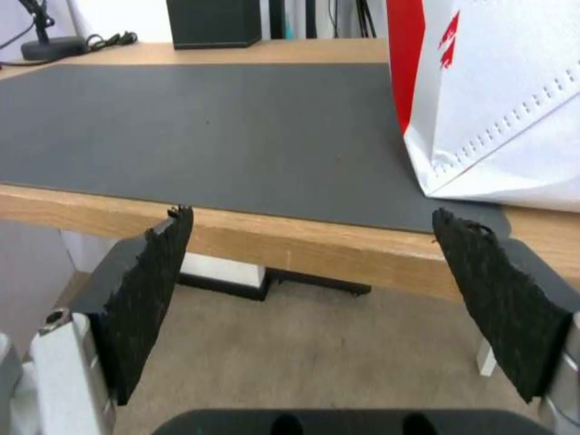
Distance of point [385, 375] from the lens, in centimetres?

98.0 cm

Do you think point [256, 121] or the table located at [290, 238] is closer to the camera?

the table located at [290, 238]

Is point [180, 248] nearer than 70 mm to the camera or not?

no

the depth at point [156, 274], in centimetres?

10.1 cm

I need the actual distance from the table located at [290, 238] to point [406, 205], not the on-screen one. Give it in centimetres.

9.1 cm

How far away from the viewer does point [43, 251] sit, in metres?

1.231 m

